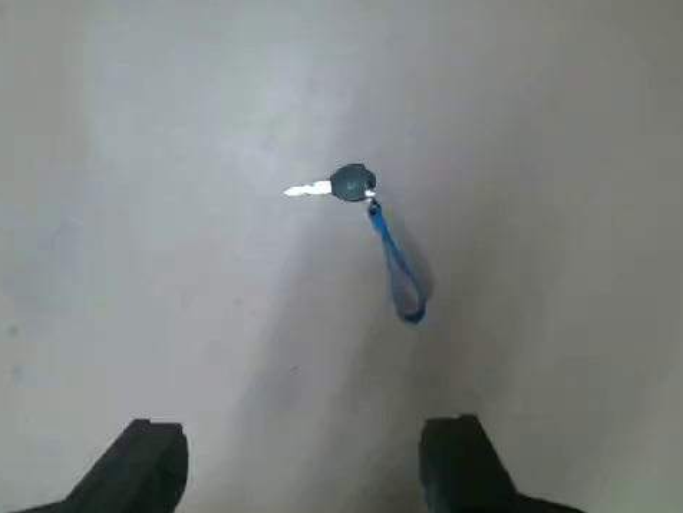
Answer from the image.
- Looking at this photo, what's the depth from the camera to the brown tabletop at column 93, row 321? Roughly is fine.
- About 43 cm
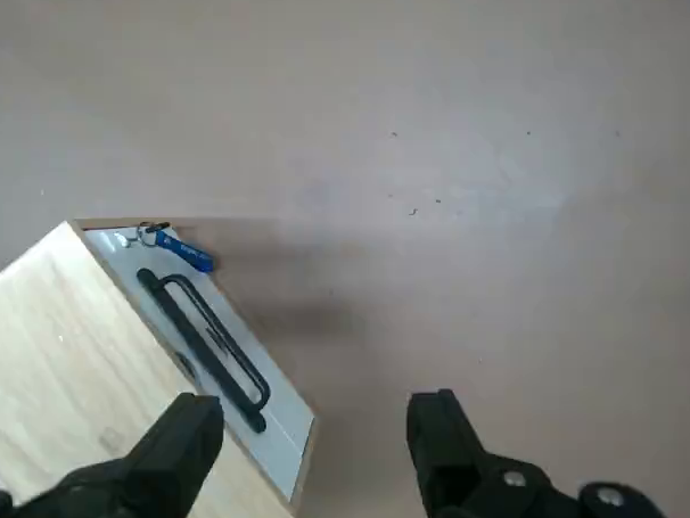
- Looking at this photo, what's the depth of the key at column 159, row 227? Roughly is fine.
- About 49 cm
